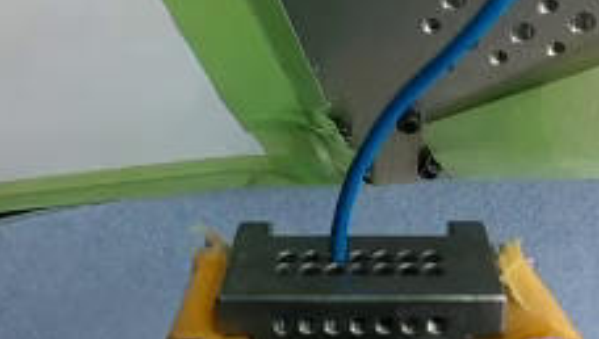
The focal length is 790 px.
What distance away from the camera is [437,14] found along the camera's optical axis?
274mm

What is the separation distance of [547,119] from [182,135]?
0.16 metres

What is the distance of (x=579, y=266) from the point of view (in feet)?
1.38

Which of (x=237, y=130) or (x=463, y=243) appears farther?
(x=237, y=130)

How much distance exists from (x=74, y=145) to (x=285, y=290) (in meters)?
0.29

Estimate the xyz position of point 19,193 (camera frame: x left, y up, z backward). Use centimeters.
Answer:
(14.5, -1.2, -42.2)

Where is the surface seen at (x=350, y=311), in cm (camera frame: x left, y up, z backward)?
(-0.7, -1.9, -10.6)

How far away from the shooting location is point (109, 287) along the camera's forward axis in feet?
1.48

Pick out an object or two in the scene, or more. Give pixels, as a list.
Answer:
- blue cable [442, 64]

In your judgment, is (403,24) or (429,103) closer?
(403,24)

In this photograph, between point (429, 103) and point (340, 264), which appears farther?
point (429, 103)

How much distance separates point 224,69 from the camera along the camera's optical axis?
0.32 meters

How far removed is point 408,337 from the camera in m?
0.11

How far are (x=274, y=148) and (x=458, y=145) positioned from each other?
85 mm

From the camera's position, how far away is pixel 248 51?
1.001 ft

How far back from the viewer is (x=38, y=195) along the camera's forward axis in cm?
42.0

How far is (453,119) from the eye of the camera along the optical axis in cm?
31.1

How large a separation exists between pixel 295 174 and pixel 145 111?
73mm
